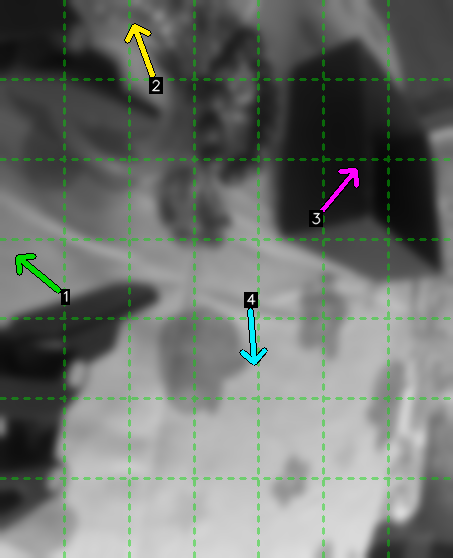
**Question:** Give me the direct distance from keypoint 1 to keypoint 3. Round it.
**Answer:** Roughly 6 in.

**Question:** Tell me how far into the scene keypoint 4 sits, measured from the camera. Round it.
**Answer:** 7 in from the camera.

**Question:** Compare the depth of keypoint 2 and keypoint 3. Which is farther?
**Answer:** Looks like keypoint 3.

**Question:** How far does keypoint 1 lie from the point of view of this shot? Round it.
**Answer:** That's 4 in.

